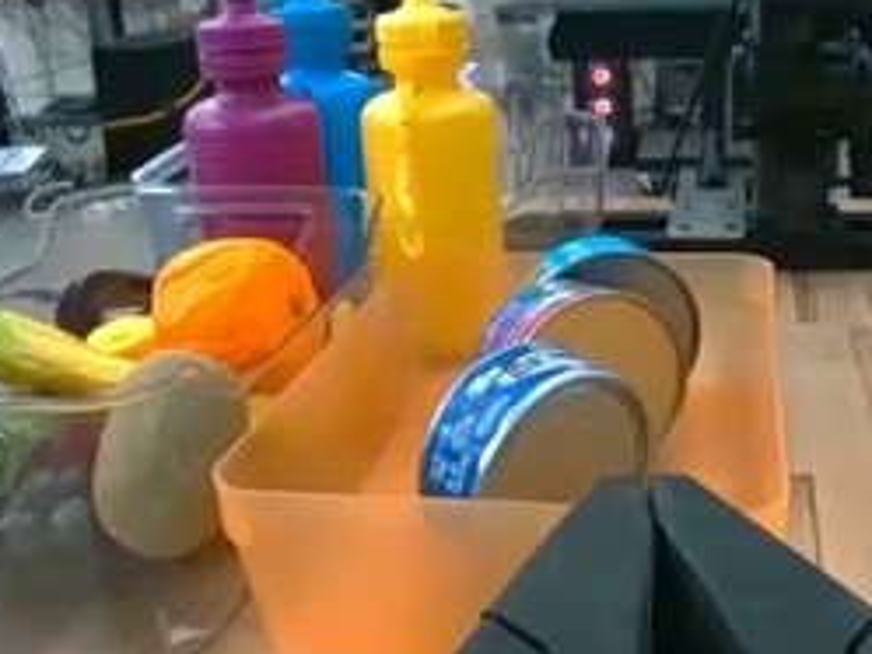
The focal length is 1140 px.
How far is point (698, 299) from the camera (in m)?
0.577
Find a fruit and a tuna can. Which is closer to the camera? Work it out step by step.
Fruit: pixel (180, 417), depth ~ 39.0 cm
Tuna can: pixel (600, 260), depth ~ 50.8 cm
Comparison: 39.0 < 50.8
Closer to the camera: fruit
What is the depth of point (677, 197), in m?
0.831
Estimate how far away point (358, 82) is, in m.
0.654
